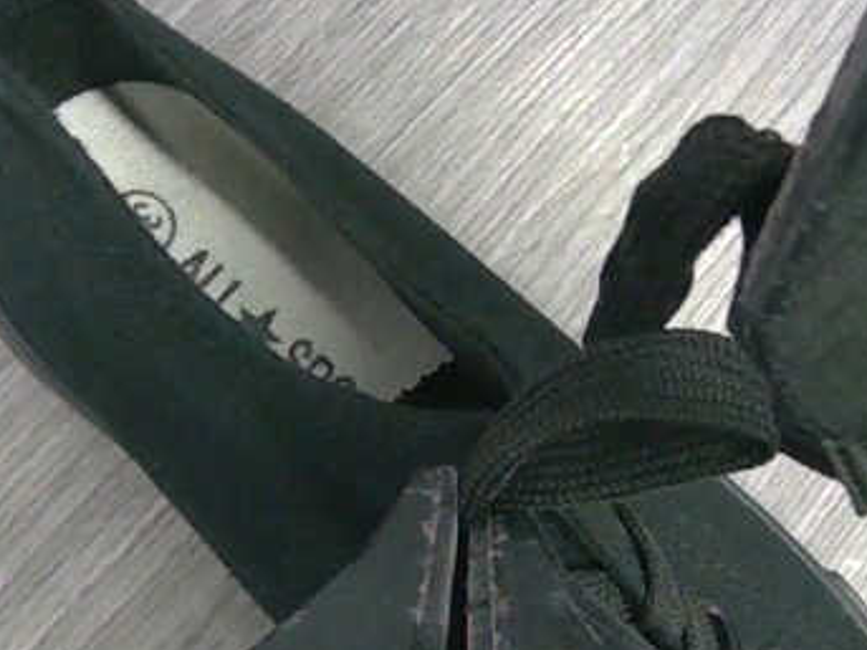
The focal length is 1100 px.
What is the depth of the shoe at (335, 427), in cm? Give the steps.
True size ≈ 6.6 cm
Endpoints: (222, 560), (477, 262)
Apparent size = √((477 − 222)² + (560 − 262)²) = 392 px
Distance from the camera = focal length × true size / apparent size = 1100 × 6.6 / 392 = 18.5 cm
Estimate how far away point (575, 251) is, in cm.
23.8
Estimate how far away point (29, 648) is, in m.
0.200
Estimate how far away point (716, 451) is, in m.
0.125
